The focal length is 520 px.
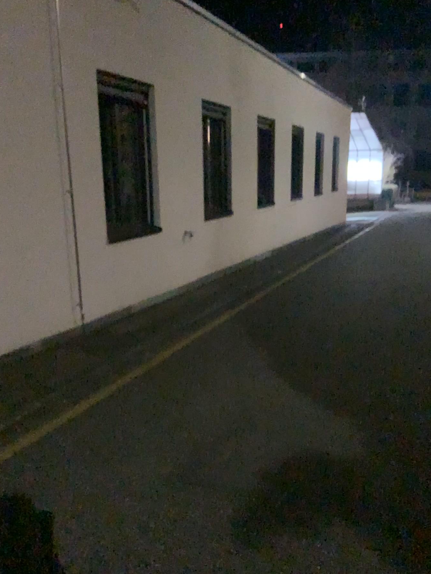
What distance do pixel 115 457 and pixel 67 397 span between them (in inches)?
39.6

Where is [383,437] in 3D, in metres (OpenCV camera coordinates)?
(0.99, 0.89, 3.06)

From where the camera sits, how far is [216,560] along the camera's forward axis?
210 cm

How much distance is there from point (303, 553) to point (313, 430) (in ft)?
3.64

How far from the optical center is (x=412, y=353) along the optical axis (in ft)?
14.5

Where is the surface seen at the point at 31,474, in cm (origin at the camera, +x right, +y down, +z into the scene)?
(-99, 101, 279)

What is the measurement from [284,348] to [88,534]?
278cm

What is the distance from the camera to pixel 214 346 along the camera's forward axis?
4907 millimetres

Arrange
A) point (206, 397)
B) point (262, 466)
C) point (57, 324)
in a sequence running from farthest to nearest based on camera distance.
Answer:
1. point (57, 324)
2. point (206, 397)
3. point (262, 466)

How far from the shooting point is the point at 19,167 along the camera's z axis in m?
4.20

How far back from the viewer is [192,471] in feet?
9.06

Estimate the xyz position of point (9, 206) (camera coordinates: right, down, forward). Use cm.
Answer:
(-166, -65, 415)

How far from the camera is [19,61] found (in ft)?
13.4

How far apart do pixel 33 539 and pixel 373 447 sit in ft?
6.03

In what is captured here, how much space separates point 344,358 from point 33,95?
3.42 meters

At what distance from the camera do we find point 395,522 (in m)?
2.30

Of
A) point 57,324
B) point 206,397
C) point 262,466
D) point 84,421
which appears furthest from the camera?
point 57,324

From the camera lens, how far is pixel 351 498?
2.48m

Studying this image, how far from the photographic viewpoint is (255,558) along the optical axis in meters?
2.11

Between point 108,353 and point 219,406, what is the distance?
1484 mm

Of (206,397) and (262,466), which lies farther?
(206,397)

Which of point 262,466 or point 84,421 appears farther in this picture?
point 84,421
